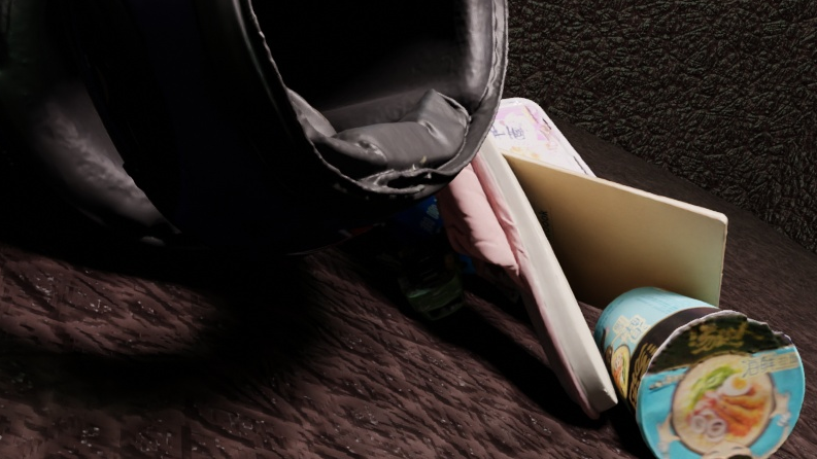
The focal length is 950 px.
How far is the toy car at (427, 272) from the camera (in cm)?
64.1
